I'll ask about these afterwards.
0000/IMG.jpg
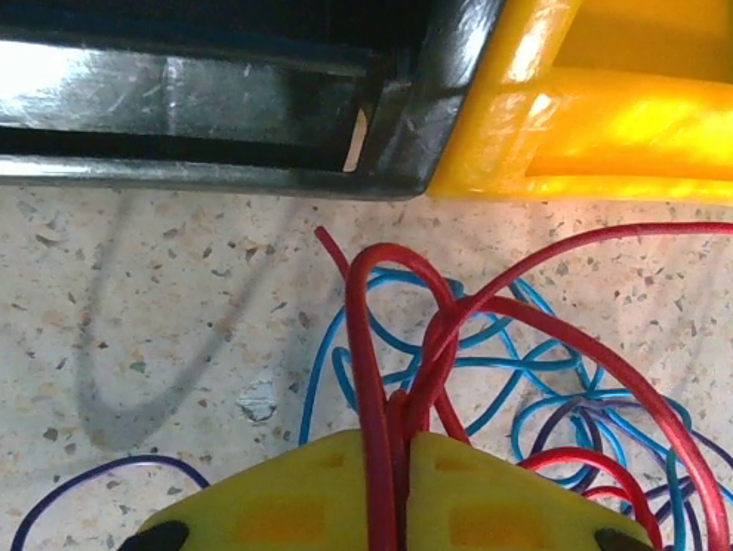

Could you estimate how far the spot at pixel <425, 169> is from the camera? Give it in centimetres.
9.8 centimeters.
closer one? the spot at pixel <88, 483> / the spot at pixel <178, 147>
The spot at pixel <178, 147>.
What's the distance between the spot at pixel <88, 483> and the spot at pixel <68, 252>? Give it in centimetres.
4.6 centimeters.
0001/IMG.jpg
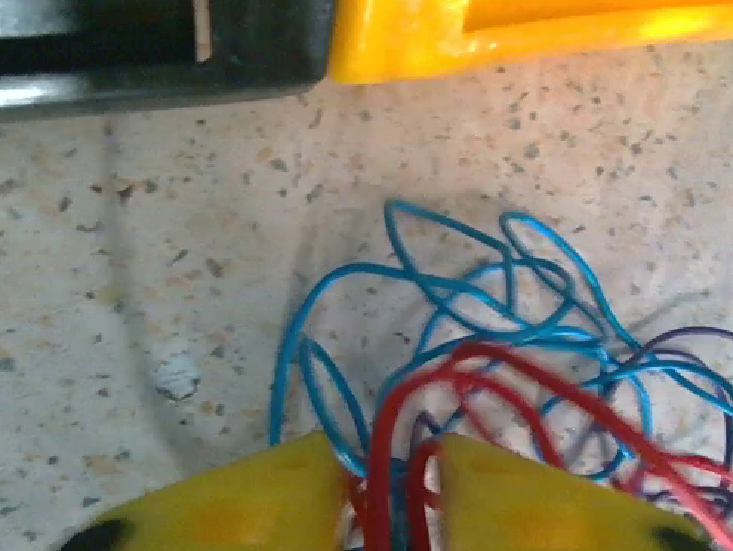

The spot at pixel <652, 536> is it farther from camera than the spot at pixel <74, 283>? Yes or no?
No.
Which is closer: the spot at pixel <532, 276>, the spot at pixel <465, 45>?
The spot at pixel <465, 45>.
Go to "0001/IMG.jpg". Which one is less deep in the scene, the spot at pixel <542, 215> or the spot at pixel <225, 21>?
The spot at pixel <225, 21>.
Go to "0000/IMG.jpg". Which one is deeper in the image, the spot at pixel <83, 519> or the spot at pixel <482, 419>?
The spot at pixel <482, 419>.
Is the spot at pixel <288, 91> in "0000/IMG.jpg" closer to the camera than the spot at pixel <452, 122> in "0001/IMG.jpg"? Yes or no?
Yes.
